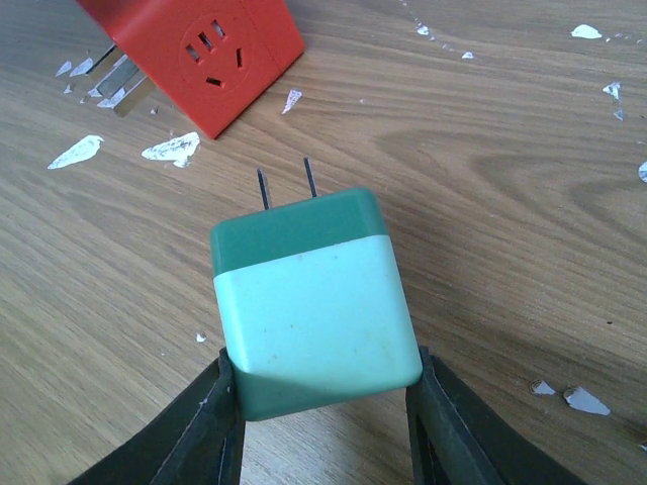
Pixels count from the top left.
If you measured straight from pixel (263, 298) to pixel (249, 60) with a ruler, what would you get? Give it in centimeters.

roughly 11.6 centimeters

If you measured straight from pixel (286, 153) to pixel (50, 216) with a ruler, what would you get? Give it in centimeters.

roughly 13.0 centimeters

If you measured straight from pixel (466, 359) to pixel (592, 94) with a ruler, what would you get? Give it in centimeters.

roughly 9.6 centimeters

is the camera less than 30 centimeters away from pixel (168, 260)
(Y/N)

Y

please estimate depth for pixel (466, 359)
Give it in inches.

Depth: 4.5 inches.

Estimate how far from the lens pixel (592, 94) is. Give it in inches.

Around 5.0 inches.

